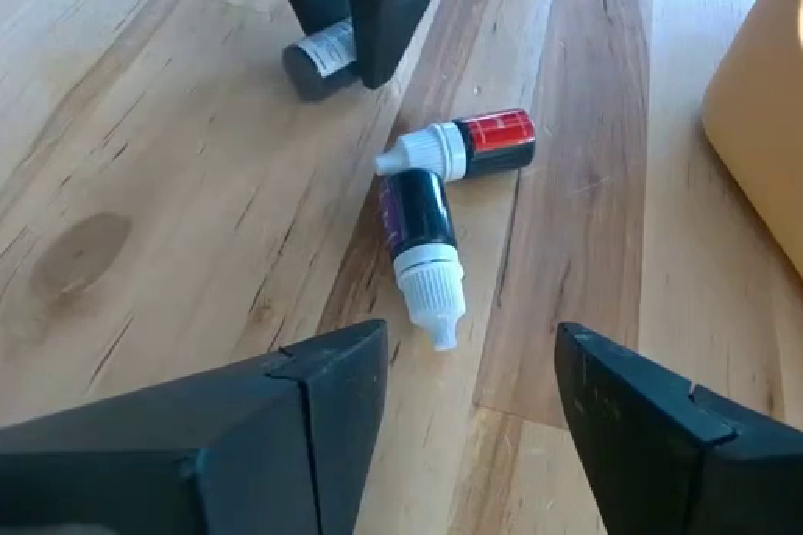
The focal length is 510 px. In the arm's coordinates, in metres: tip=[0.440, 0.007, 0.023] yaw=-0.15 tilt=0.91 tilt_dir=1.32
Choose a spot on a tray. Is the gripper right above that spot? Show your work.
Tray: pixel (795, 178)
Where the gripper would land: (457, 379)
Gap right in the picture ≈ 0.099 m
Gap up in the picture ≈ 0.055 m
Picture right, in the arm's axes = (cos(yaw), sin(yaw)) = (cos(-0.15), sin(-0.15)) = (0.989, -0.149)
Picture up, in the arm's axes = (-sin(yaw), cos(yaw)) = (0.149, 0.989)
Move = gap right × picture right + gap up × picture up = 0.099 × (0.989, -0.149) + 0.055 × (0.149, 0.989) = (0.106, 0.040) m
New position = tip + move = (0.440, 0.007) + (0.106, 0.040) = (0.546, 0.047) m
Length of the move = √(0.106² + 0.040²) = 0.113 m
Lined up (within 0.02 m)? 0.113 ≥ 0.02, so no
